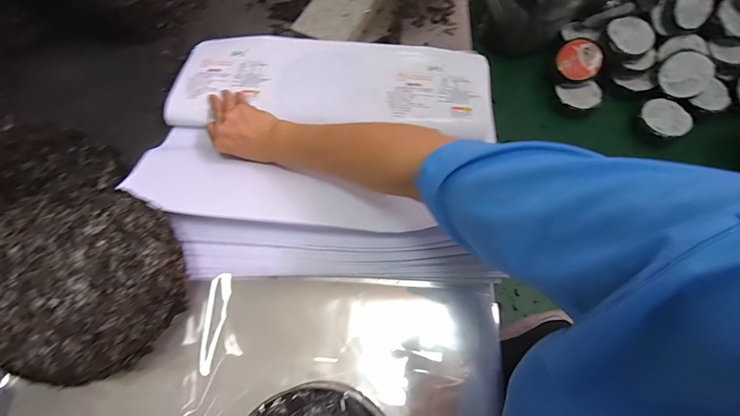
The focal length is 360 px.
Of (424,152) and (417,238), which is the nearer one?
(424,152)

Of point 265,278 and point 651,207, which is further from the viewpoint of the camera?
point 265,278

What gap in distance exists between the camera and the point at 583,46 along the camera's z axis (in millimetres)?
1234

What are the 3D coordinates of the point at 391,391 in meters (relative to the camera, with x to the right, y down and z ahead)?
(0.025, 0.211, 0.417)

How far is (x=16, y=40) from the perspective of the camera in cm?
63.5

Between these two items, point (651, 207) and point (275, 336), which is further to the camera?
point (275, 336)

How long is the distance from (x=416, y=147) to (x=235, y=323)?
1.019 feet

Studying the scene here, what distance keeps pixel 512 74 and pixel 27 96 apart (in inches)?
52.96

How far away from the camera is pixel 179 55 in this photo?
25.20 inches

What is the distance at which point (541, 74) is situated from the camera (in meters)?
1.31

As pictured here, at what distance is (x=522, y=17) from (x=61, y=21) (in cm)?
131.5

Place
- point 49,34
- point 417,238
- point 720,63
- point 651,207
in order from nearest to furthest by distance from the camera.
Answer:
point 651,207 < point 417,238 < point 49,34 < point 720,63

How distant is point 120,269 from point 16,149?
0.25 metres

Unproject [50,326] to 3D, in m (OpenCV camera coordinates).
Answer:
(-0.332, 0.123, 0.388)

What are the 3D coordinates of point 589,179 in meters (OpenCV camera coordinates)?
(0.134, -0.017, 0.215)

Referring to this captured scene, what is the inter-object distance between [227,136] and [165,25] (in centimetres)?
34.1

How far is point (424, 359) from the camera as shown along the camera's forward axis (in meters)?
0.43

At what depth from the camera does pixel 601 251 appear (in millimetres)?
193

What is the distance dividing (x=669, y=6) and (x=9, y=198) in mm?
1774

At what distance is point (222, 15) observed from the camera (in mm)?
685

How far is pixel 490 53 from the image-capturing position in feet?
4.92

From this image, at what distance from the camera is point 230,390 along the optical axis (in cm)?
42.8

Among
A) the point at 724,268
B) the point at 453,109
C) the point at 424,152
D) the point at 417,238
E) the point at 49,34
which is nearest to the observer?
the point at 724,268
